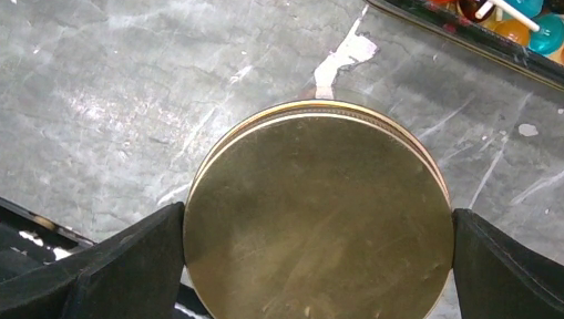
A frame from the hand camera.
Is it the case that pixel x=14, y=22 lies farther from the camera than pixel x=459, y=291? -> Yes.
How far is pixel x=137, y=47 from me, looking through this camera, in centimetres? -> 20.2
Determine whether pixel x=90, y=86 or pixel x=106, y=291 is closer to the camera. -> pixel x=106, y=291
